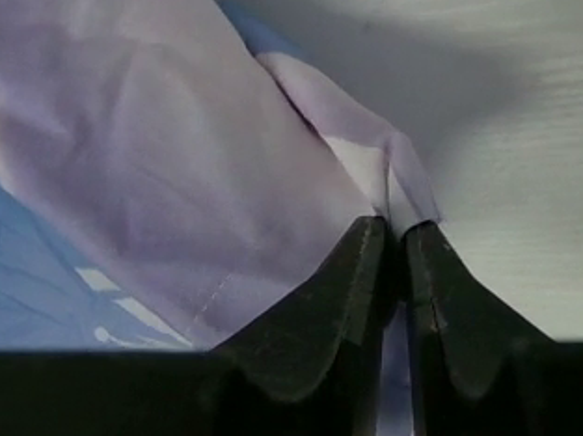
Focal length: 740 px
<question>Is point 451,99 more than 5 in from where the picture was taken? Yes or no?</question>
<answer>Yes</answer>
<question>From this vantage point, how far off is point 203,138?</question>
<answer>~19.9 cm</answer>
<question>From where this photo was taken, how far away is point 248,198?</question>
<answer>~19.8 cm</answer>
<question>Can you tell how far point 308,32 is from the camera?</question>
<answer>~20.9 cm</answer>
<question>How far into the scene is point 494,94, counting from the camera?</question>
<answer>~19.7 cm</answer>
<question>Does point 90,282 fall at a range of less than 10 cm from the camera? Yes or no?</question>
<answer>No</answer>
